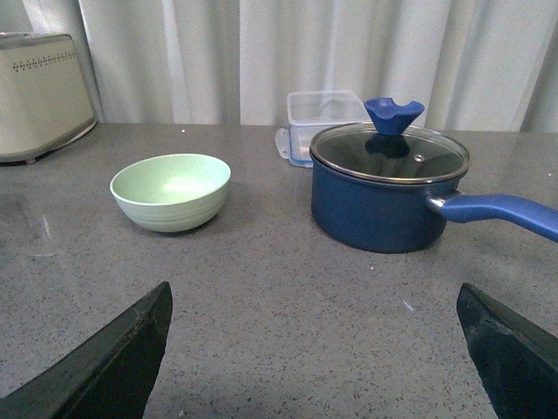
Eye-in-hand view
(1) Does pixel column 52, row 79 lie farther from the camera than pixel column 235, row 194? Yes or no?
Solution: Yes
(2) How far is pixel column 535, row 339 from where the picture was taken? I need it in centimetres. No need to be exact.
Solution: Somewhere near 7 cm.
(3) How far is pixel column 444, row 397 from me, looking through this camera? I need it in centimetres. No need to be exact.
Solution: I'd estimate 23 cm.
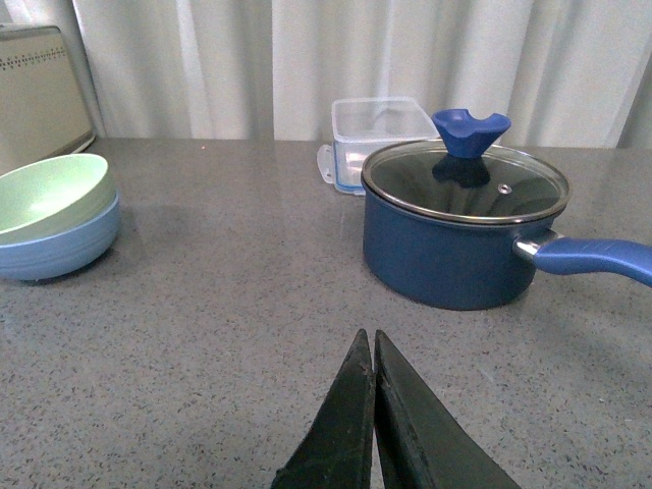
(4) Does pixel column 21, row 44 lie farther from the camera than pixel column 466, row 449? Yes or no?
Solution: Yes
(5) How far is pixel column 197, row 73 from where the picture was taken? I need it in centimetres. No need to be exact.
Solution: Somewhere near 65 cm.
(6) How far is pixel column 36, row 288 from me, looking through this camera? I need it in centimetres. No need to be exact.
Solution: I'd estimate 35 cm.
